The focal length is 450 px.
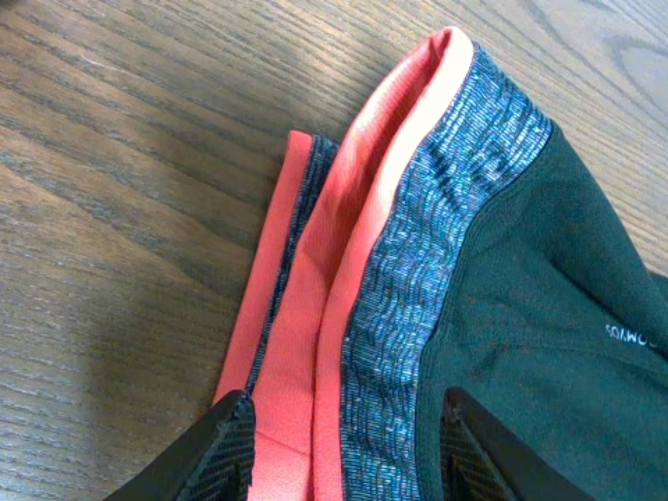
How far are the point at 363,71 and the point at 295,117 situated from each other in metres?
0.048

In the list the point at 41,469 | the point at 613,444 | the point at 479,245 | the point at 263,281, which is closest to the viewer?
the point at 41,469

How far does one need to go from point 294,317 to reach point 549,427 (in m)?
0.131

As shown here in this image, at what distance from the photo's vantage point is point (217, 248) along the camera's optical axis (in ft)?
0.544

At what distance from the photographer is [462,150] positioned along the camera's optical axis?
0.151 meters

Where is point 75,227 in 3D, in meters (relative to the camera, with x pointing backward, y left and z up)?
(-0.148, 0.085, 0.008)

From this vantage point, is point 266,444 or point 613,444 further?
point 613,444

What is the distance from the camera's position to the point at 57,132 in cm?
15.4

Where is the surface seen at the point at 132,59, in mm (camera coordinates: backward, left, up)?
(-171, 77, 73)

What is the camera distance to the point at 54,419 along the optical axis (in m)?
0.133

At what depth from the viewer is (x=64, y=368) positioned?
137mm

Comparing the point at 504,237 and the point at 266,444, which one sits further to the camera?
the point at 504,237

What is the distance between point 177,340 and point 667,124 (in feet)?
1.187

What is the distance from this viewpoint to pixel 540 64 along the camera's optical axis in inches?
10.94

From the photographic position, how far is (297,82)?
200 mm

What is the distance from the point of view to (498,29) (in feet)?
0.885

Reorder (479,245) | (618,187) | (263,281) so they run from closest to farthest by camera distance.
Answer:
(263,281) < (479,245) < (618,187)

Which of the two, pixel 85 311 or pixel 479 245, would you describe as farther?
pixel 479 245

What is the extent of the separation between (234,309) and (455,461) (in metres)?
0.102

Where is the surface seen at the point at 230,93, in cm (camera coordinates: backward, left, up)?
(-18.5, 4.2, 6.4)

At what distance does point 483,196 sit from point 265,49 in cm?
11.3

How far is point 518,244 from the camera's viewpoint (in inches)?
7.96
